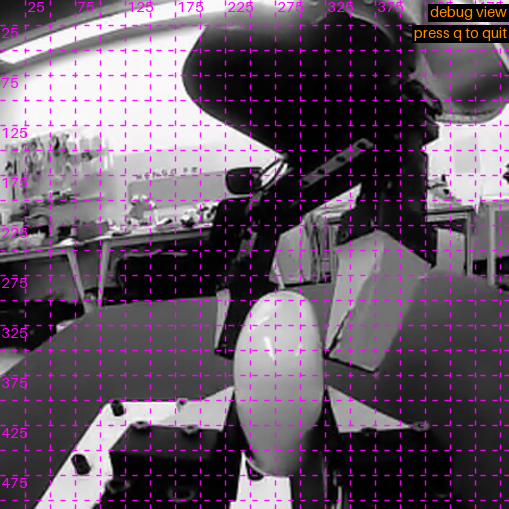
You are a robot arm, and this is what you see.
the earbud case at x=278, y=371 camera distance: 96 mm
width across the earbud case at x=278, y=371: 24 mm
